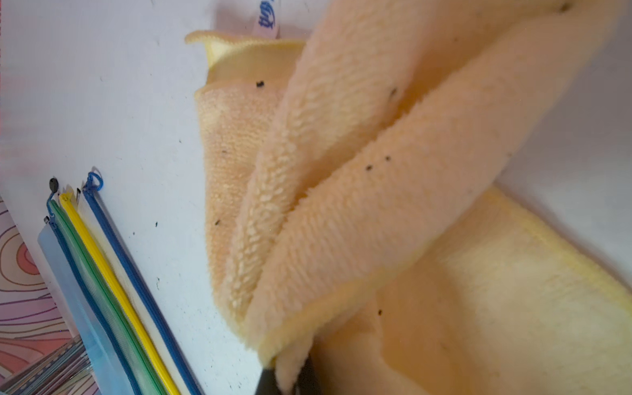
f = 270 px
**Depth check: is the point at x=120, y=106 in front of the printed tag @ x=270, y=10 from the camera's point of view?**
no

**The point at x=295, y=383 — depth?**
7.2cm

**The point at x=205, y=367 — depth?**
26.9cm

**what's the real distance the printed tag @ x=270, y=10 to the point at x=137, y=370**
48.7cm

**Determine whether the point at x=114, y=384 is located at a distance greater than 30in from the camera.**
no

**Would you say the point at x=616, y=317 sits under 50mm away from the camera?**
no

